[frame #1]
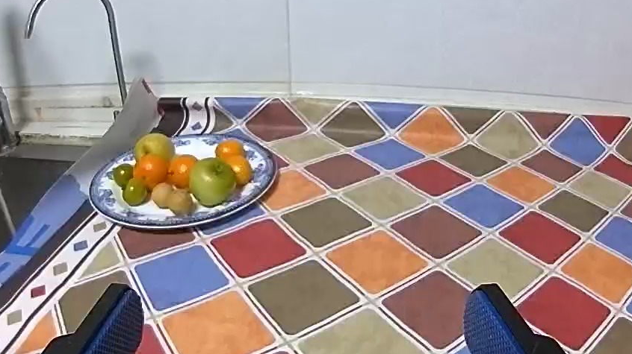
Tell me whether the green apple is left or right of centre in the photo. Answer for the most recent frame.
left
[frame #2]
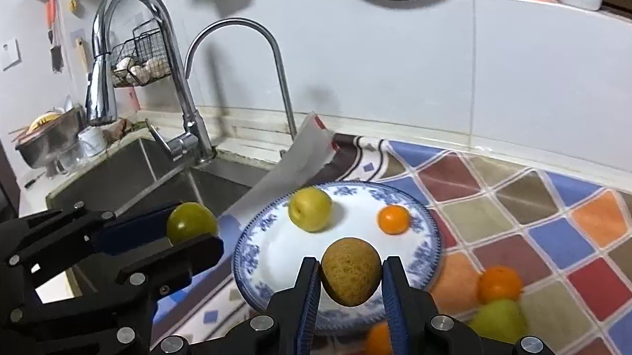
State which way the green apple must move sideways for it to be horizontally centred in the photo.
left
